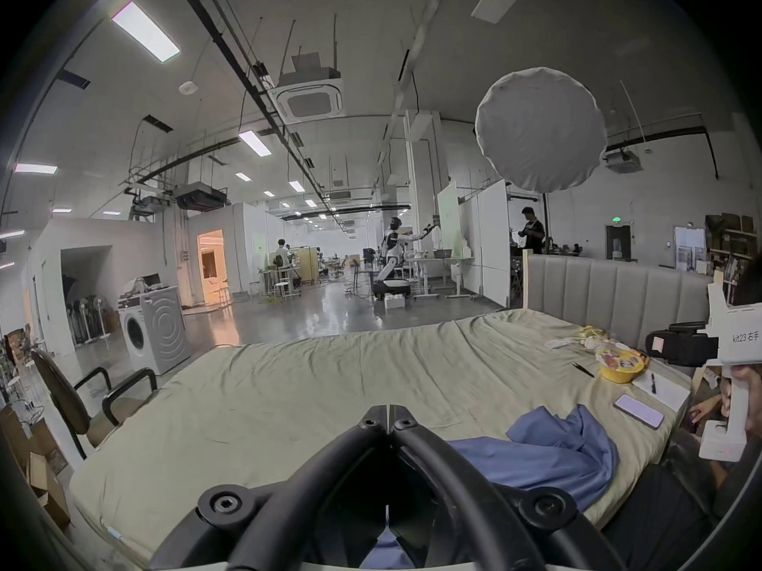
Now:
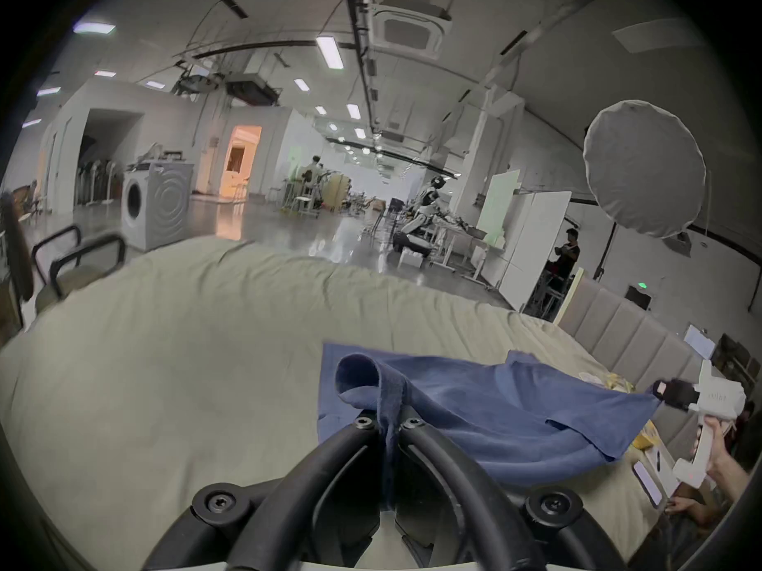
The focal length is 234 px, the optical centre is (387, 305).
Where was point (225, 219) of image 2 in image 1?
[219, 325]
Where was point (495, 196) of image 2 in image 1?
[446, 212]
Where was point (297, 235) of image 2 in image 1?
[289, 318]
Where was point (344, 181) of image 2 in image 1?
[313, 252]
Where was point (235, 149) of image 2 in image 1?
[205, 255]
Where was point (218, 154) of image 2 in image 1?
[191, 266]
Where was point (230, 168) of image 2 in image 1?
[206, 275]
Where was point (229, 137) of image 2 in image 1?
[196, 246]
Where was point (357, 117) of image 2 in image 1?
[302, 190]
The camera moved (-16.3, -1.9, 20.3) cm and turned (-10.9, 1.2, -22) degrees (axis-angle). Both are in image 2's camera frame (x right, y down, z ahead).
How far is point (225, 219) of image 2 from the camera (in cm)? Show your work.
In image 1: (219, 325)
Lens distortion: too large to triangulate
Depth by eye: about 315.8 cm
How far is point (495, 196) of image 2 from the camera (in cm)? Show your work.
In image 1: (446, 212)
Lens distortion: too large to triangulate
Depth by eye: about 383.9 cm
